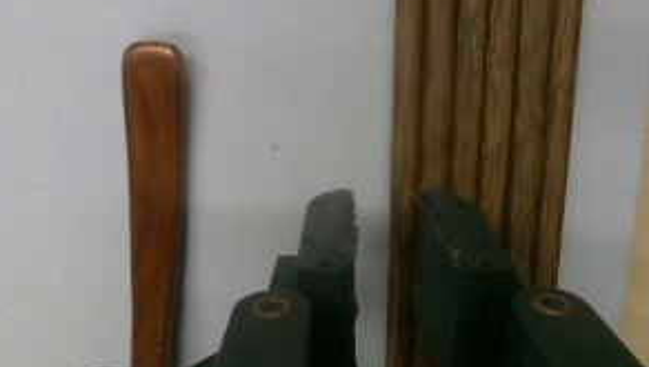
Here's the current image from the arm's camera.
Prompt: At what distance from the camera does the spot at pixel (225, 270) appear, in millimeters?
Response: I'd estimate 125 millimeters.

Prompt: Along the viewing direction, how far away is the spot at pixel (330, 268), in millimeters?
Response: 72 millimeters from the camera.

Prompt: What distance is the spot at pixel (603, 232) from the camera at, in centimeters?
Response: It's about 11.3 centimeters away.

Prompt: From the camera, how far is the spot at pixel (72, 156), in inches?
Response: Somewhere near 5.1 inches.

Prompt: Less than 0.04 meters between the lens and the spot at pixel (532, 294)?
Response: No.

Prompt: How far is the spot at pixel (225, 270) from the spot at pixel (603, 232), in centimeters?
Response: The distance is about 9.4 centimeters.

